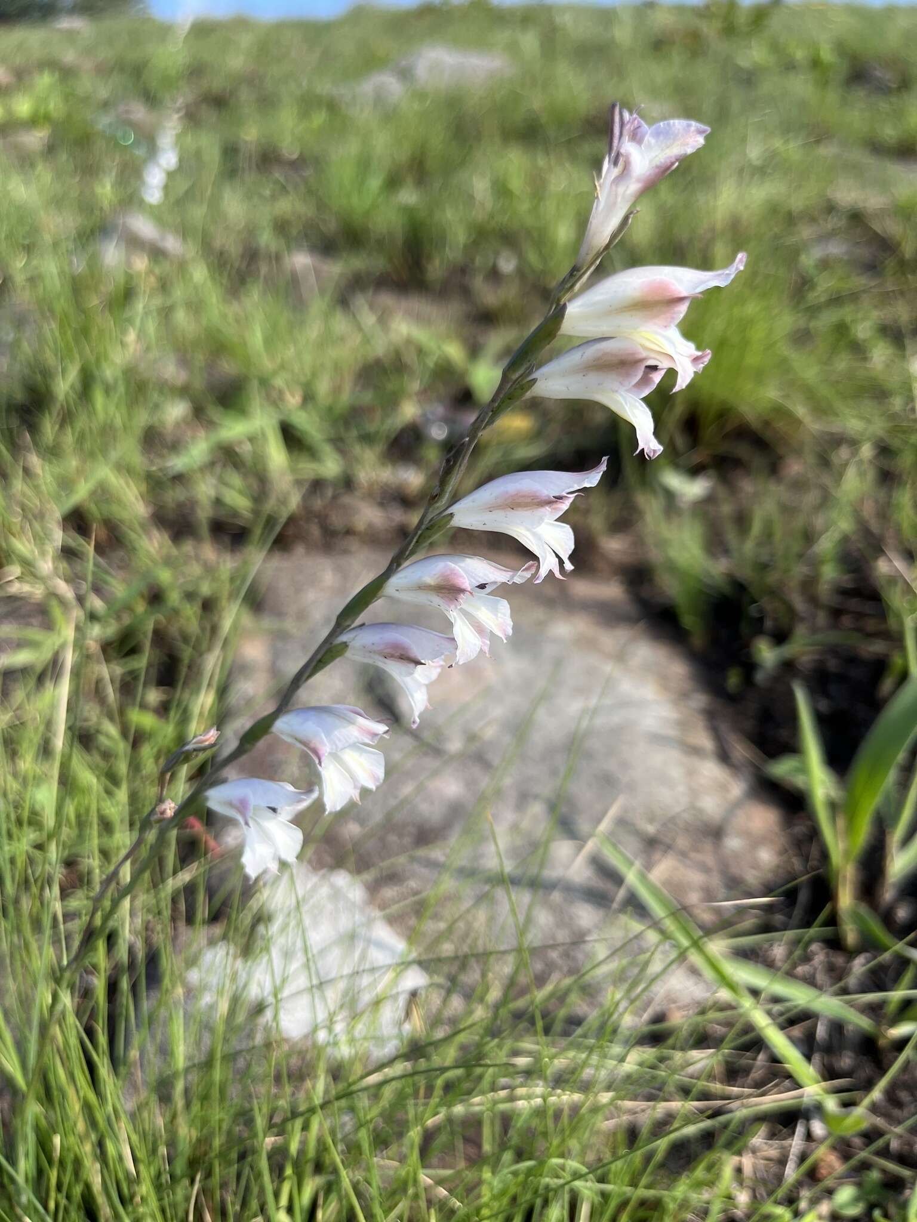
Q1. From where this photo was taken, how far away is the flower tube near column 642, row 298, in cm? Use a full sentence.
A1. The depth of the flower tube near column 642, row 298 is 27.2 cm.

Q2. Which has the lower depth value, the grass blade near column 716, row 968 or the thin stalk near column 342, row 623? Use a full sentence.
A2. Measured from the camera, the closer of the grass blade near column 716, row 968 and the thin stalk near column 342, row 623 is the thin stalk.

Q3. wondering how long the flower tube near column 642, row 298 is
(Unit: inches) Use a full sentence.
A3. Lengthwise, the flower tube near column 642, row 298 comes in at around 1.7 in.

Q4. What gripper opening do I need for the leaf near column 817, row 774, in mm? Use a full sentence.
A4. From the image, the width of the leaf near column 817, row 774 is estimated at 9 mm.

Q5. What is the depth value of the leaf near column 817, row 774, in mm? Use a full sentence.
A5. From where the picture was taken, the leaf near column 817, row 774 is about 501 mm away.

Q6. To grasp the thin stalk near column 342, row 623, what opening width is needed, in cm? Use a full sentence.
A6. The real-world width of the thin stalk near column 342, row 623 is close to 0.5 cm.

